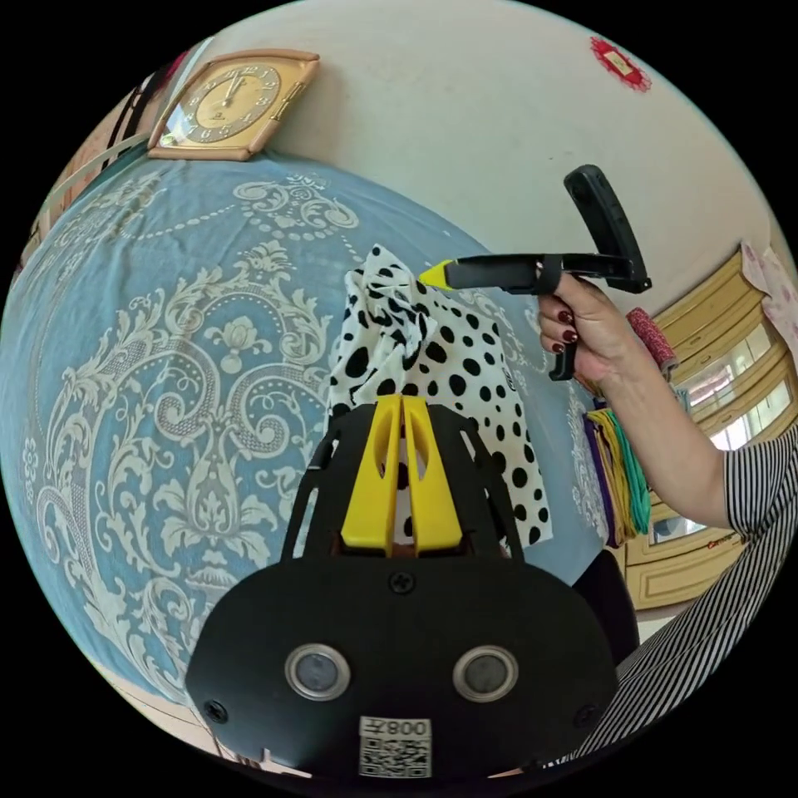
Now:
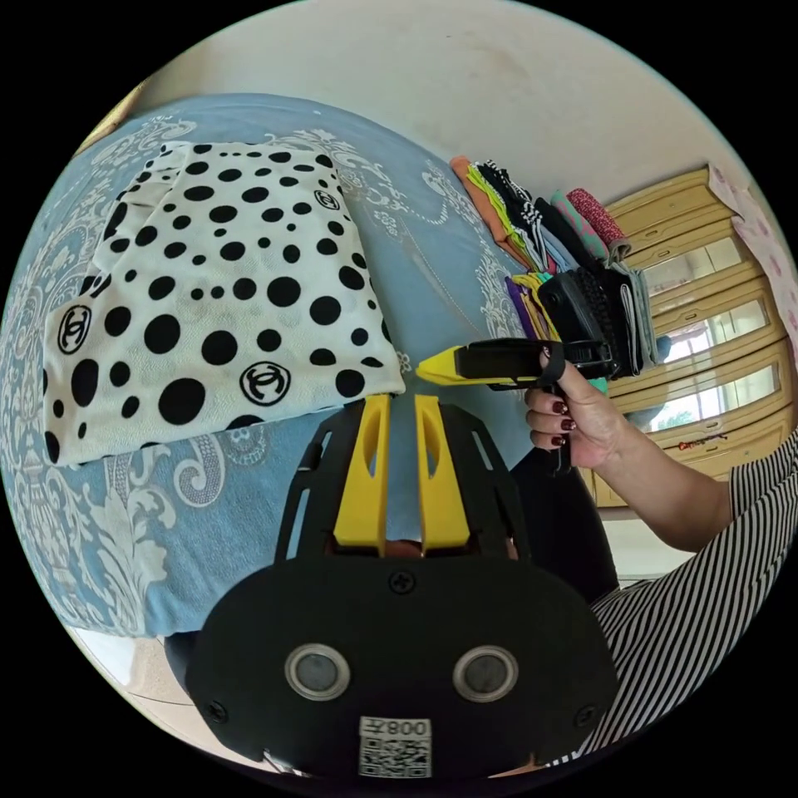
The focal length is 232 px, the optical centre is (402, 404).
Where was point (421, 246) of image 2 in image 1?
[539, 402]
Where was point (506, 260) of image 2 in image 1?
[581, 393]
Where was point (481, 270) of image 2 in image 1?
[569, 413]
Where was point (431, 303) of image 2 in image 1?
[548, 457]
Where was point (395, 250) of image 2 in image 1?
[528, 411]
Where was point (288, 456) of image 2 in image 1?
hidden
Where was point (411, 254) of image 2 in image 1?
[535, 413]
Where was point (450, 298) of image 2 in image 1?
[556, 449]
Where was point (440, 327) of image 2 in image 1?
[553, 476]
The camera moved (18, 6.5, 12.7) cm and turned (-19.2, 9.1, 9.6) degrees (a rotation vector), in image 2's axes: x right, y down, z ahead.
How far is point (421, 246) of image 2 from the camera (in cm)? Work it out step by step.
Same point in image 1: (539, 402)
Lens distortion: too large to triangulate
Depth by eye ≈ 35.2 cm
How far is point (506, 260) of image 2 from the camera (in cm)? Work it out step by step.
Same point in image 1: (581, 393)
Lens distortion: too large to triangulate
Depth by eye ≈ 60.9 cm
